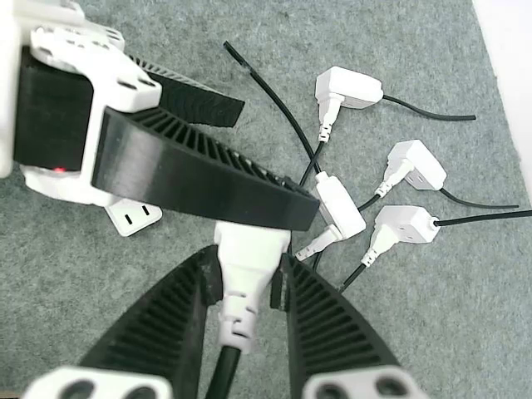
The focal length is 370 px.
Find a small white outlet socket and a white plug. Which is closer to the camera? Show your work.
Small white outlet socket: at (133, 218), depth ≈ 24.6 cm
White plug: at (247, 253), depth ≈ 12.4 cm
Compare the depths: 12.4 < 24.6
Closer: white plug
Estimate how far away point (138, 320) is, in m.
0.091
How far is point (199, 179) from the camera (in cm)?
10.3
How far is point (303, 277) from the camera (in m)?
0.117
